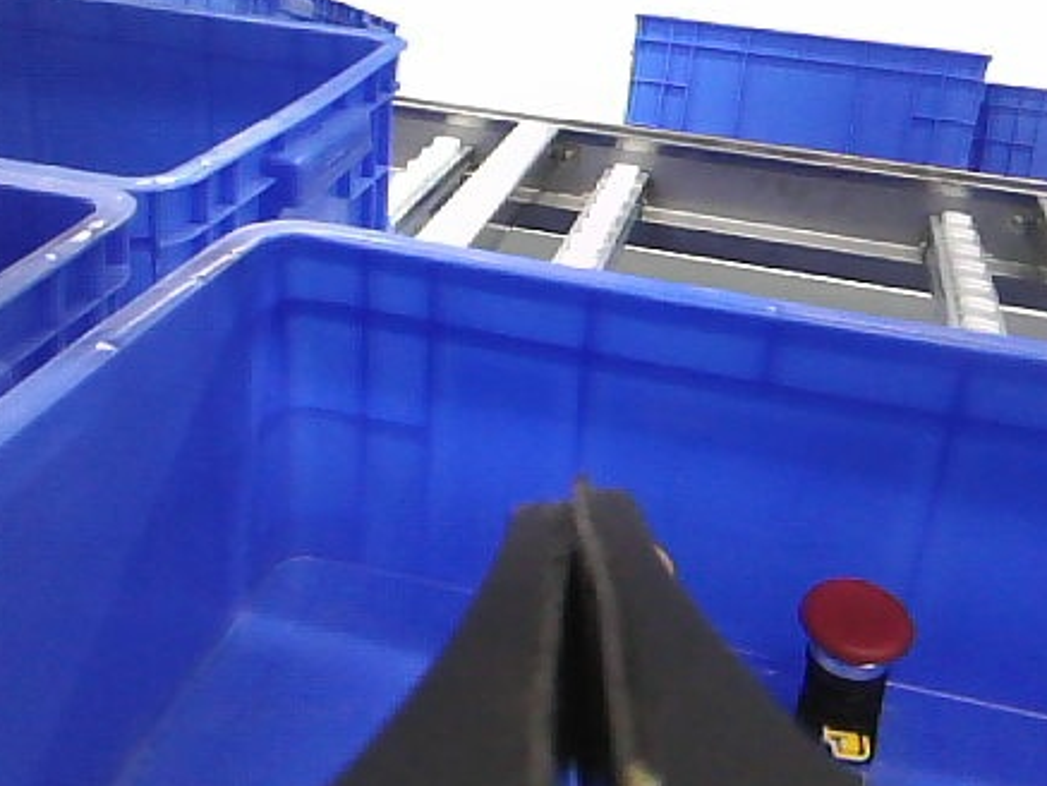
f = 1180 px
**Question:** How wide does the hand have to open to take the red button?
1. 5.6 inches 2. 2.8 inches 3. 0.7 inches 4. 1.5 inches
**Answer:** 4

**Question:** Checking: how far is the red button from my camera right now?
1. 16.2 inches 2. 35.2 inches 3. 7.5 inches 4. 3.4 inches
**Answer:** 1

